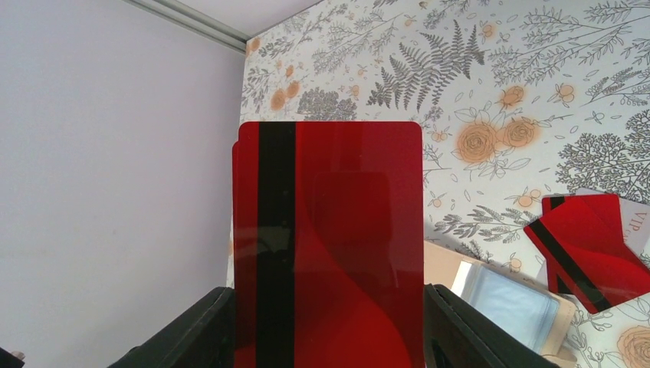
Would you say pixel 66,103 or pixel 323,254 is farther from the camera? Pixel 66,103 is deeper.
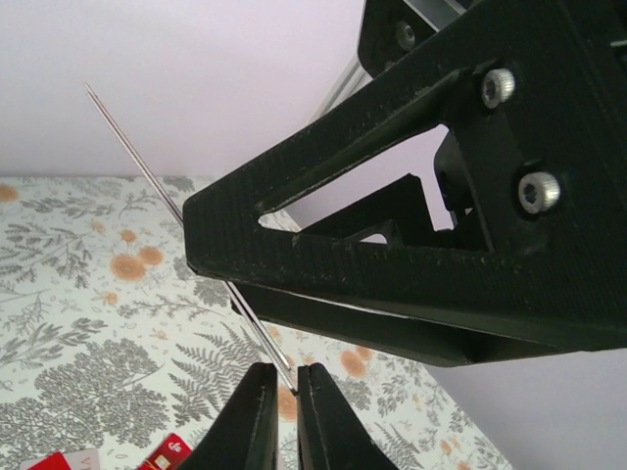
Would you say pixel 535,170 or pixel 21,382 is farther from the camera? Pixel 21,382 is deeper.
